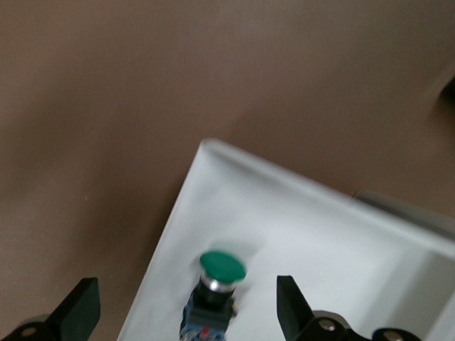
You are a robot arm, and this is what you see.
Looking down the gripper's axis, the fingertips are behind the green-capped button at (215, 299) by 6.8 centimeters.
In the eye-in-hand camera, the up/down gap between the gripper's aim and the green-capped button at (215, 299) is 4.9 centimeters down.
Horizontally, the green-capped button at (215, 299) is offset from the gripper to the right.
